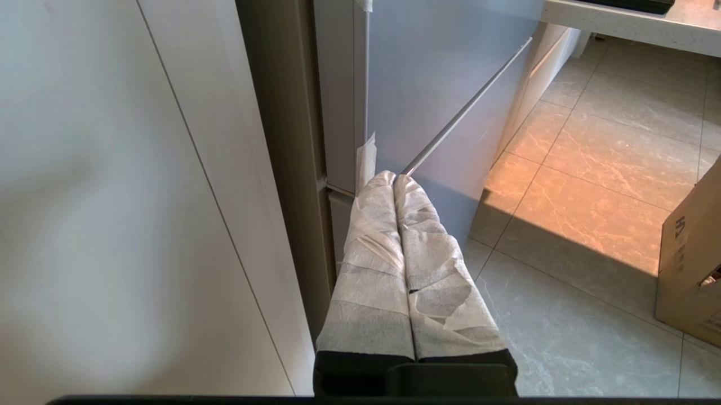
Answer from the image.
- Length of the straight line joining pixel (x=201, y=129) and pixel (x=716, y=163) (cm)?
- 161.9cm.
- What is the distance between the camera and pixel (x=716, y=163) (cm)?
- 121.7cm.
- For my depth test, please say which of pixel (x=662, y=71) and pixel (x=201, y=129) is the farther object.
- Pixel (x=662, y=71).
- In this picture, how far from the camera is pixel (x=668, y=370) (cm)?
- 106.1cm.
